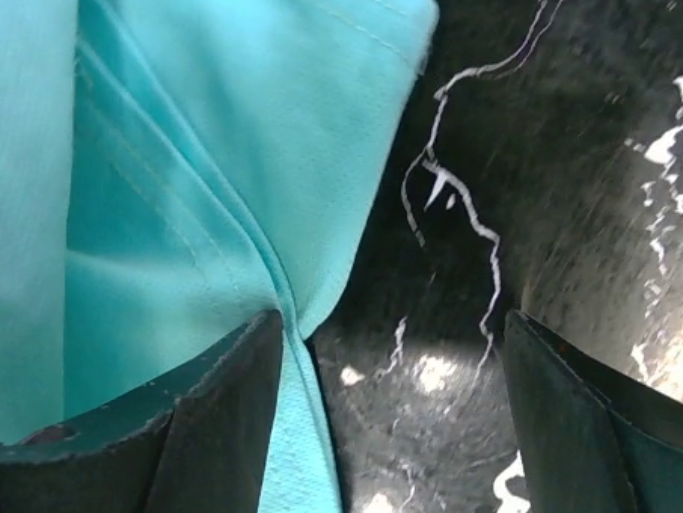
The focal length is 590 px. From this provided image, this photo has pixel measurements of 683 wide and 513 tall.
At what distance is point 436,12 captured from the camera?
0.13 meters

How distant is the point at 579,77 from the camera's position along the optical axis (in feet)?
0.42

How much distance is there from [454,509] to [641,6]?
14.0cm

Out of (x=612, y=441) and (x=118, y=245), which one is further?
(x=118, y=245)

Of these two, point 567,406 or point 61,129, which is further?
point 61,129

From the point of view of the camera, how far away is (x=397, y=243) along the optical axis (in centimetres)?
14.8

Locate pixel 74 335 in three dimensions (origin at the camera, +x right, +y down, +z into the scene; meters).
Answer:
(-0.070, 0.021, 0.163)

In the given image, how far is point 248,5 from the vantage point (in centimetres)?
13.4

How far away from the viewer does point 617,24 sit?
12.3 centimetres

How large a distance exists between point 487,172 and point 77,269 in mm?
107

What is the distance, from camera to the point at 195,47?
139 mm

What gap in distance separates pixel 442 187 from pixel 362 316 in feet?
0.13

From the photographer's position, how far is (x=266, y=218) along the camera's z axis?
15.0cm

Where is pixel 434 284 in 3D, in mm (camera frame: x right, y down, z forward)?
(24, 7, 150)

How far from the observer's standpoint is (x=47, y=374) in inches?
5.26

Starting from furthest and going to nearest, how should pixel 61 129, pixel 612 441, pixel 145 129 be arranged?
1. pixel 145 129
2. pixel 61 129
3. pixel 612 441

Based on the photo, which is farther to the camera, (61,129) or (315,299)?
(315,299)

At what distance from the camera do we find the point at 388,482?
17.1 cm

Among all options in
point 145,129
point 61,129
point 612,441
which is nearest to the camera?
point 612,441

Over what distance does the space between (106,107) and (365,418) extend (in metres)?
0.10

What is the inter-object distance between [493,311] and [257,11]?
0.09 meters

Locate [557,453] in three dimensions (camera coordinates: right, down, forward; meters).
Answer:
(0.037, 0.034, 0.098)

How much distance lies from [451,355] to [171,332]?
75 mm
